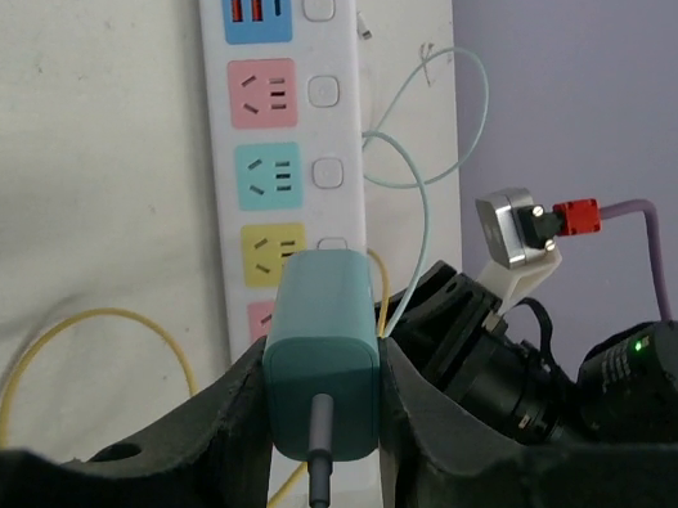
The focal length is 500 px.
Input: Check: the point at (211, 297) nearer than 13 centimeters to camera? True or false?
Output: False
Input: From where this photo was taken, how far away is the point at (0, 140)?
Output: 19.4 centimeters
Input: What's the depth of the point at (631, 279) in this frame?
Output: 61.3 centimeters
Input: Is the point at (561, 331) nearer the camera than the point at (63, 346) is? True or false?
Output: False
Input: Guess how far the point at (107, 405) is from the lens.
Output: 23.5 centimeters
